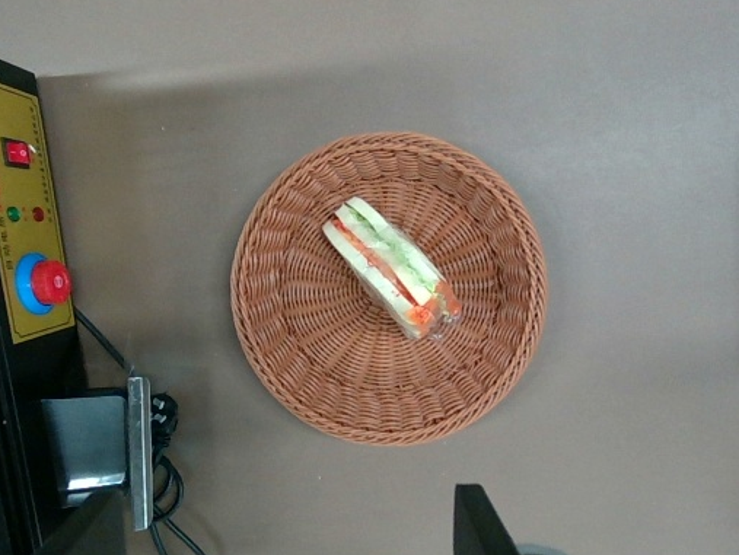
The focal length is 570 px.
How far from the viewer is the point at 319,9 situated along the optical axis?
559 mm

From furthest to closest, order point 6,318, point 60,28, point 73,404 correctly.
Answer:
point 60,28 → point 73,404 → point 6,318

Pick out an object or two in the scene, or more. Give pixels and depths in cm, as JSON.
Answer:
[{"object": "round reddish-brown basket", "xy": [286, 357], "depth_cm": 56.2}, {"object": "sandwich", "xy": [391, 271], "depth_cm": 47.2}]

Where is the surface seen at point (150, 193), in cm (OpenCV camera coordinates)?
(-22.5, -8.7, 58.5)

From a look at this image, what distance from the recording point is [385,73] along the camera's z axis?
1.839 feet

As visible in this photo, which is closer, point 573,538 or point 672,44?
point 672,44

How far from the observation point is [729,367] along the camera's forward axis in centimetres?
56.9

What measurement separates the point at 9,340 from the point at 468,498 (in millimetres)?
480

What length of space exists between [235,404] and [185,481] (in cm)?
10.7

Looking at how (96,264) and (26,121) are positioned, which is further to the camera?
(96,264)

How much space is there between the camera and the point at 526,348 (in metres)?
0.521

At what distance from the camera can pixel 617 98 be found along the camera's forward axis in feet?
1.806

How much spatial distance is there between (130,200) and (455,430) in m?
0.402

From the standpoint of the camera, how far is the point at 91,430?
0.525 metres

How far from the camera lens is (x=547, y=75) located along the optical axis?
55.2 centimetres

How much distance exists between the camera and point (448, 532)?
60.3 centimetres

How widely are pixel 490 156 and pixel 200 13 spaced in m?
0.318

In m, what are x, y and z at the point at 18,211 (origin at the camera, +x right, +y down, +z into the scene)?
(-0.317, -0.059, 0.512)
